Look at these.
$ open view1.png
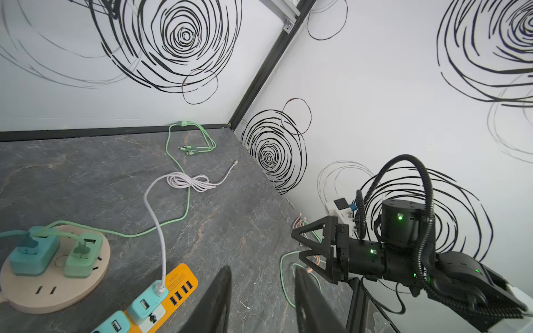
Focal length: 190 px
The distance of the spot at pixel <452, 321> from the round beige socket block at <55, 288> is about 35.2 inches.
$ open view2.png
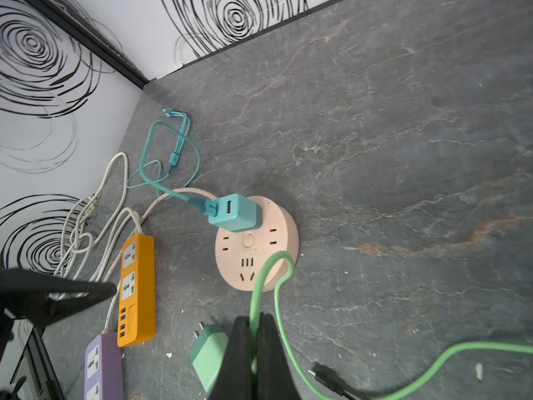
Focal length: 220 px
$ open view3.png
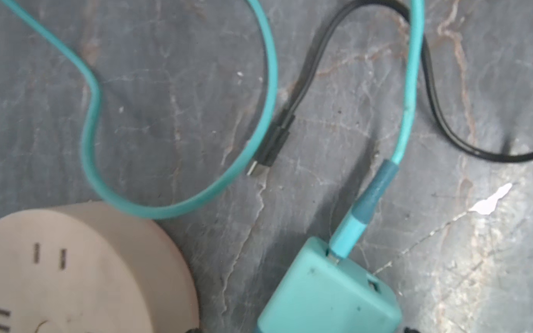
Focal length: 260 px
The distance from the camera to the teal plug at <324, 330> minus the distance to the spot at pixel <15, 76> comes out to -3.1 inches.
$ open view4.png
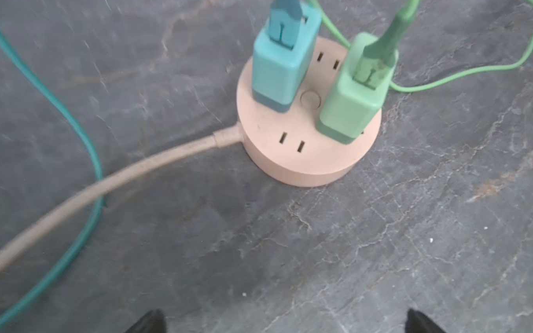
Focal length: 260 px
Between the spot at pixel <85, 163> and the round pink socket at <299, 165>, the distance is 5.7 inches.
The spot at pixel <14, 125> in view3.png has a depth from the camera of 6.3 inches.
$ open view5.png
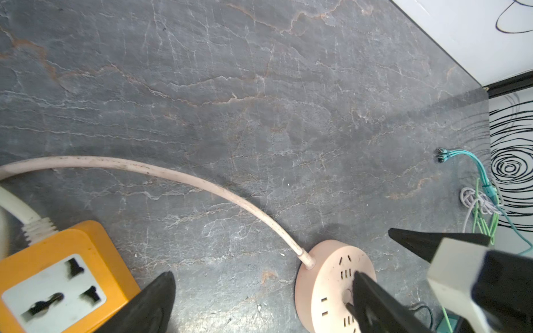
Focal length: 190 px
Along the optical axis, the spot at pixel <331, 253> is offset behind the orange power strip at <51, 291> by 3.9 inches.
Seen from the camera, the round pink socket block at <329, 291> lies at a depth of 7.8 inches.
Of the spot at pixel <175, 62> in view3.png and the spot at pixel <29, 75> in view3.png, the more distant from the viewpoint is the spot at pixel <29, 75> in view3.png.
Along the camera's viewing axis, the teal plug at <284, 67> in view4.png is 5.3 inches out.
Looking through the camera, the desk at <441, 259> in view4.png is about 7.0 inches away.
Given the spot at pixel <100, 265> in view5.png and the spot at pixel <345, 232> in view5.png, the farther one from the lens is the spot at pixel <345, 232> in view5.png.
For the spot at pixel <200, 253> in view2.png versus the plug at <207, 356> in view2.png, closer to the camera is the plug at <207, 356> in view2.png.
